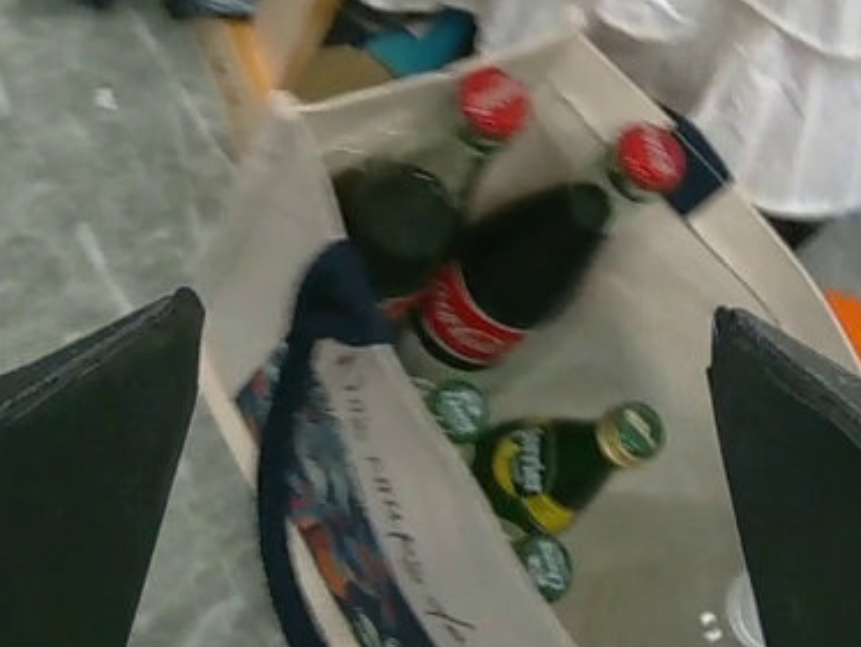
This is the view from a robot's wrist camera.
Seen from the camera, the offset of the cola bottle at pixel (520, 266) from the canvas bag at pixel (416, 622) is 0.042 m right, 0.135 m up and 0.043 m forward.
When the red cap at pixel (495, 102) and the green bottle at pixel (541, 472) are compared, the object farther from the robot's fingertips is the green bottle.
